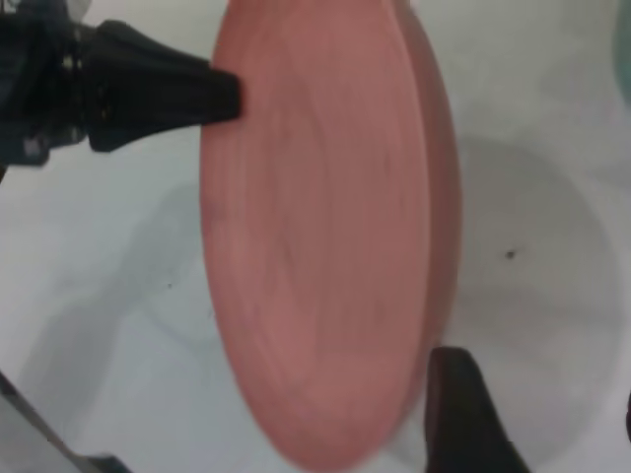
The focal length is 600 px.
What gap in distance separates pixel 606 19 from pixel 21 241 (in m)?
0.590

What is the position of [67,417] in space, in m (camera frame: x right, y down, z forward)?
(-0.204, 0.148, 0.510)

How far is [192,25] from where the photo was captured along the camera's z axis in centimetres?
58.9

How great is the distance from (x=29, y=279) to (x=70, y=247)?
0.069m

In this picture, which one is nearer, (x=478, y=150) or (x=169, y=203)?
(x=478, y=150)

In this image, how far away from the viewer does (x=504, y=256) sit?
0.323 m

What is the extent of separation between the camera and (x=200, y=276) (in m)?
0.466

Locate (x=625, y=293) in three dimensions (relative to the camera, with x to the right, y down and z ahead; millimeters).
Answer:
(147, 24, 282)

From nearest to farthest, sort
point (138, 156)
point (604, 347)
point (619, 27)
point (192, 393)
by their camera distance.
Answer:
point (604, 347) < point (619, 27) < point (192, 393) < point (138, 156)

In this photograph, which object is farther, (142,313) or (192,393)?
(142,313)

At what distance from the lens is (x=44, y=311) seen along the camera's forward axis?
0.584 metres

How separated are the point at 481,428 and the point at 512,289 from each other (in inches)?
9.27

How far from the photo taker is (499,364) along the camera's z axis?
1.008ft

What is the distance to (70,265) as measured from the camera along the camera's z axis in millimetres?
582

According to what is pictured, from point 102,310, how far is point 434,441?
0.482 m

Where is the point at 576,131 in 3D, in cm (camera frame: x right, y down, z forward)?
(14.1, -5.9, 32.1)

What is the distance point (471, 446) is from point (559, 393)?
0.731 ft

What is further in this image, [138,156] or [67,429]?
[138,156]

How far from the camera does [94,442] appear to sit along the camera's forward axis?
47.8 cm

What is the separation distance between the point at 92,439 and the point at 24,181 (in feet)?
1.159

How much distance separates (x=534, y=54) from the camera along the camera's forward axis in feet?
1.148

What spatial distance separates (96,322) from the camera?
1.733 ft

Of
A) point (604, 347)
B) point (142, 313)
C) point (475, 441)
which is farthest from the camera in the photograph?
point (142, 313)
